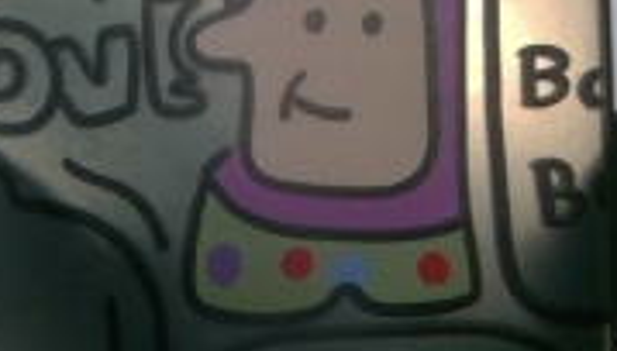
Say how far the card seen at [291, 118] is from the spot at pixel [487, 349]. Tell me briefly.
About 32 mm apart.
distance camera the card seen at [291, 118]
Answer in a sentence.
The card seen at [291, 118] sits about 81 mm away.
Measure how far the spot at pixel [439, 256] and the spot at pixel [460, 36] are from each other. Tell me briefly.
About 24 mm.
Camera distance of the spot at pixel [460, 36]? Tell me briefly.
Approximately 83 mm.
